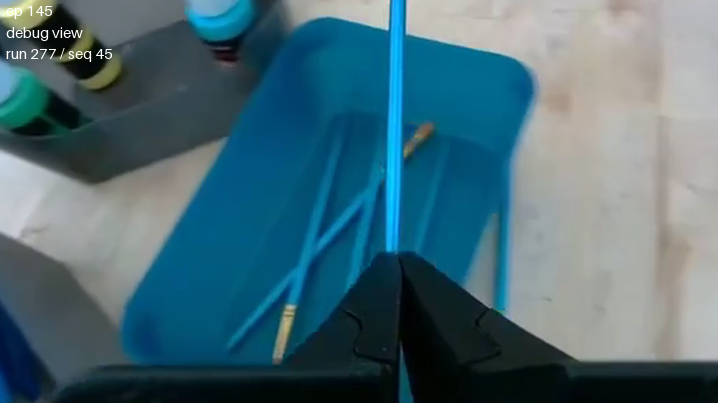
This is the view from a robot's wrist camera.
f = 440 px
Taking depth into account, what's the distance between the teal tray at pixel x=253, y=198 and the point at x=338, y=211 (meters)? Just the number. 0.049
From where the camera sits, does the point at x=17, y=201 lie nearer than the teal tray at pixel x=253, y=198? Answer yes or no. No.
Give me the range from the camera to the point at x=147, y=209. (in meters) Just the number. 0.283
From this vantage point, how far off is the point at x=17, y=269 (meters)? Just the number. 0.217
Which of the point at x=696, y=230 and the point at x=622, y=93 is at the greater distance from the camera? point at x=622, y=93
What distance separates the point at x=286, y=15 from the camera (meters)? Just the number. 0.235
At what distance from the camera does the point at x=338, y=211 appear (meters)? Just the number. 0.258
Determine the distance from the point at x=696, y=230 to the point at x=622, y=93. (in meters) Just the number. 0.086
